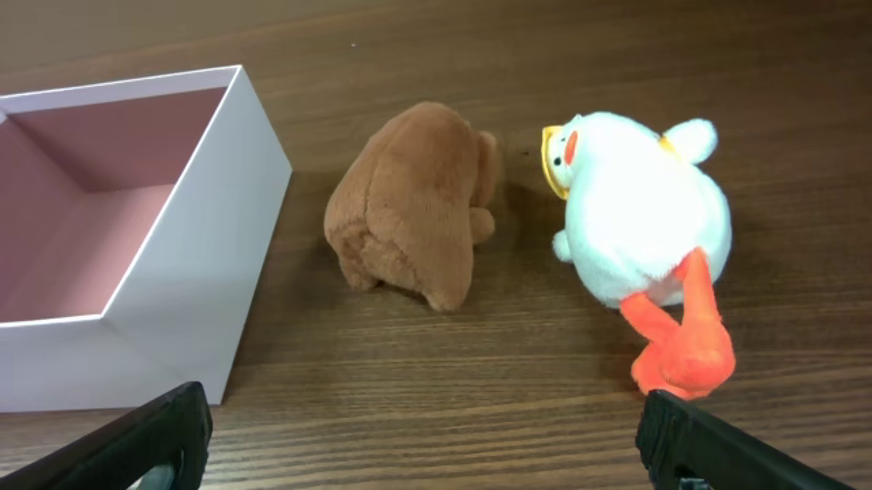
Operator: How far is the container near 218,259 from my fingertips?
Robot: About 19.0 cm
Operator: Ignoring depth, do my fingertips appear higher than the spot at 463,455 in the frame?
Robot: Yes
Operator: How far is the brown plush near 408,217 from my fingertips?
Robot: About 12.6 cm
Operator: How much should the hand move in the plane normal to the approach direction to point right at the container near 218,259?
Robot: Left by 11.8 cm and down by 3.7 cm
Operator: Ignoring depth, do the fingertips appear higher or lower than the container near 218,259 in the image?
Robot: Lower
